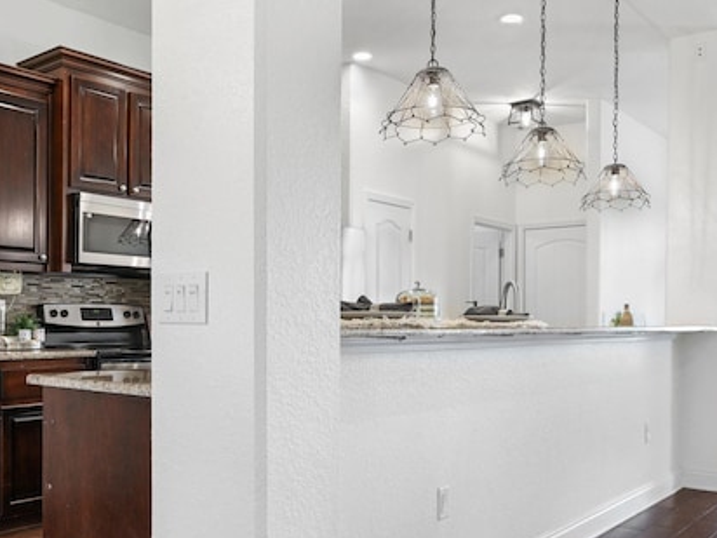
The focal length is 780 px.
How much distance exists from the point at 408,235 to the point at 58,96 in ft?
10.5

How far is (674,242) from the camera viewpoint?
216 inches

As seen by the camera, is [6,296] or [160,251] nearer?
[160,251]

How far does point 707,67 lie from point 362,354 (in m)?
4.16

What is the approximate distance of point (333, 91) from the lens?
177cm

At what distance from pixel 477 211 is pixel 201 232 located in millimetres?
6193

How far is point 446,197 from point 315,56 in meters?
5.50

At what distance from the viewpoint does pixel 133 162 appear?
4.51 meters

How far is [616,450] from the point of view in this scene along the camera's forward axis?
4.12 meters

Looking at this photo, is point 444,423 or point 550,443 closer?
point 444,423

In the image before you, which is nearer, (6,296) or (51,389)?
(51,389)

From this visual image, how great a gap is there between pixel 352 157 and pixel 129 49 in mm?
1756

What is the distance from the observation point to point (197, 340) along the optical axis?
1666mm

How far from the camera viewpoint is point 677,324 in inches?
213

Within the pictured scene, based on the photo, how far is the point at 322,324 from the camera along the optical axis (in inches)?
68.5

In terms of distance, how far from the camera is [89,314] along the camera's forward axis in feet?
14.9

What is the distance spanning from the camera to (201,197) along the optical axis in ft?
5.50

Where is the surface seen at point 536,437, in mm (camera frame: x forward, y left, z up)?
(3276, -730, -697)

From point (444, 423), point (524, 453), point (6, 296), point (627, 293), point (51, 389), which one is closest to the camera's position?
point (51, 389)

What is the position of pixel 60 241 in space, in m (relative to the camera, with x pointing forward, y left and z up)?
(4.15, 1.64, 0.15)

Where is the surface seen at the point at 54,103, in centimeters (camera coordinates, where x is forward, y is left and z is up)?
(417, 167, 91)

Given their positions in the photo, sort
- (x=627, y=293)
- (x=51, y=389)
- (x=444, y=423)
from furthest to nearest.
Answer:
(x=627, y=293)
(x=444, y=423)
(x=51, y=389)

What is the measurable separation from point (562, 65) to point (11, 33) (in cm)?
395
